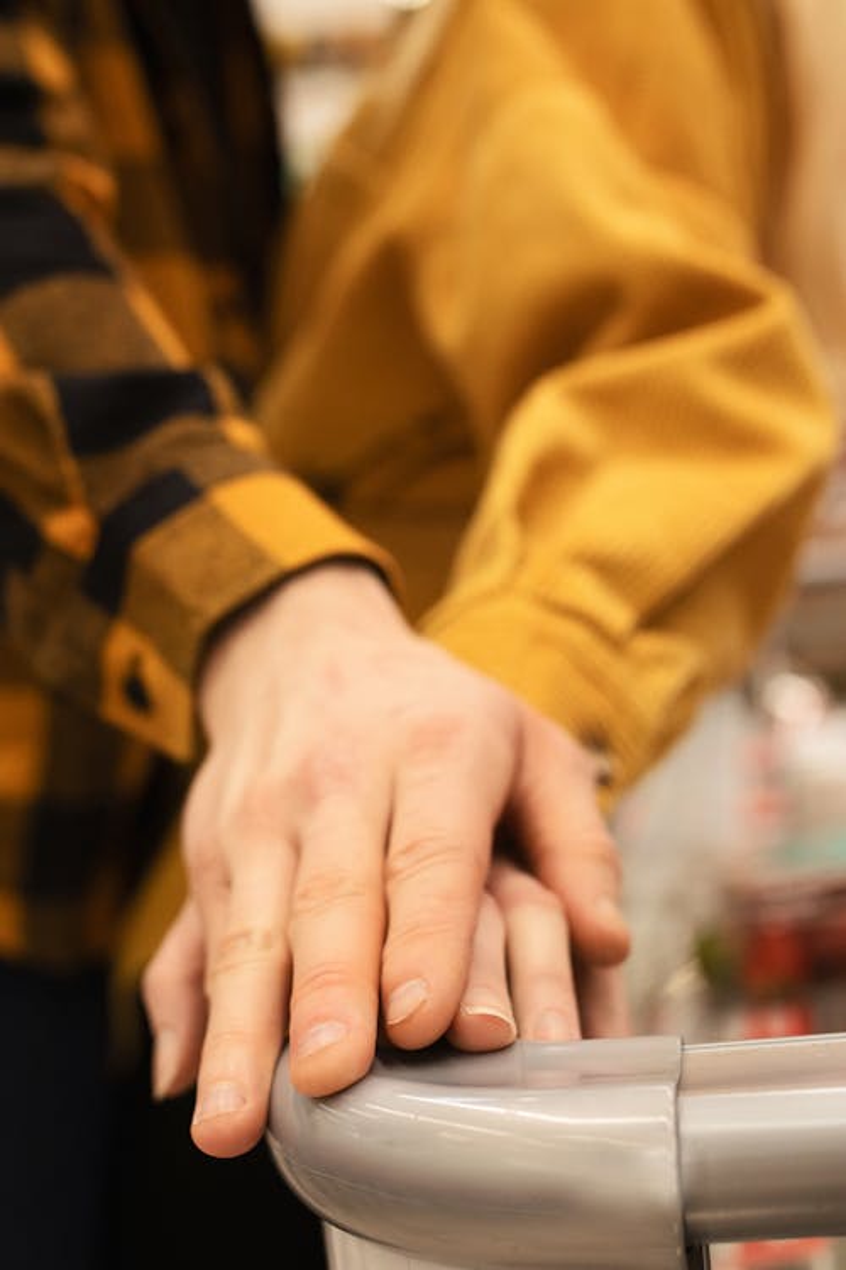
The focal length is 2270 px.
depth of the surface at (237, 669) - 60.8 cm
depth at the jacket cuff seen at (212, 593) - 61.9 cm
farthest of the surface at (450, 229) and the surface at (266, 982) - the surface at (450, 229)
